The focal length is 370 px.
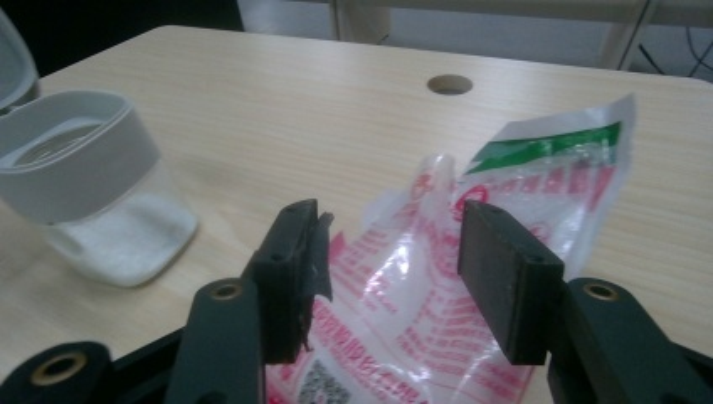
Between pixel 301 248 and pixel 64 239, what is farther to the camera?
pixel 64 239

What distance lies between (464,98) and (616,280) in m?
0.22

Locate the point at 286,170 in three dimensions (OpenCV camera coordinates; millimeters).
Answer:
(-60, -26, 317)

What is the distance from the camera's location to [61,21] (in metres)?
0.77

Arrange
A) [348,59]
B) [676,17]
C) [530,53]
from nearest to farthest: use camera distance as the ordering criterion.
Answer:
[348,59]
[676,17]
[530,53]

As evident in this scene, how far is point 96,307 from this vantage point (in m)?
0.24

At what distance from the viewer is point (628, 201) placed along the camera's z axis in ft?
0.84

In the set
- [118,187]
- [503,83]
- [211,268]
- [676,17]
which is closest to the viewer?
[118,187]

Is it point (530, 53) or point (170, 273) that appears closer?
point (170, 273)

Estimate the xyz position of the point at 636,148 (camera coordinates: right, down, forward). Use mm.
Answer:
(226, -42, 293)

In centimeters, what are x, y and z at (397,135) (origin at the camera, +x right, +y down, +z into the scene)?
(3.9, -6.1, 33.8)

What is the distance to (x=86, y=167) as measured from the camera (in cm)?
18.9

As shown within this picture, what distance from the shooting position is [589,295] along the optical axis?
6.5 cm

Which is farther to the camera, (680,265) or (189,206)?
(189,206)

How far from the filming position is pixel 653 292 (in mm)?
206

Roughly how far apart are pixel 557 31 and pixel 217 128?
7.152 feet

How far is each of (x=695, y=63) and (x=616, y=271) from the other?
1586 mm

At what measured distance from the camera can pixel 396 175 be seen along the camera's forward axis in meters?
0.30

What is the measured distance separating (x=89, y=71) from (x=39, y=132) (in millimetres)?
399

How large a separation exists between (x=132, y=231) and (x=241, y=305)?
20.0cm

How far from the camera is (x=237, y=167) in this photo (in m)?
0.33

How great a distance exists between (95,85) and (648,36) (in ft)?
5.95

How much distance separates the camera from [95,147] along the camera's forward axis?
18.9 cm
